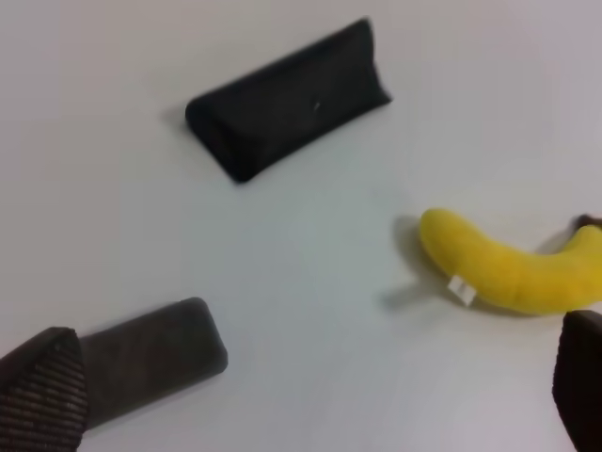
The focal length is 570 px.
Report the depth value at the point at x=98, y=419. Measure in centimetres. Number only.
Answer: 36.0
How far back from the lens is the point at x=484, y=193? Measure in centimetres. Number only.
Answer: 52.2
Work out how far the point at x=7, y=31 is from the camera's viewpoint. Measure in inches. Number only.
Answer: 18.0
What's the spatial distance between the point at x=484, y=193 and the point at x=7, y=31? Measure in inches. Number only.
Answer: 16.6
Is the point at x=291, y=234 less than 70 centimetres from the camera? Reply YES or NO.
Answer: YES.
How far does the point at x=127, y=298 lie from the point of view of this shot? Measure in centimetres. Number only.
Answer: 40.7
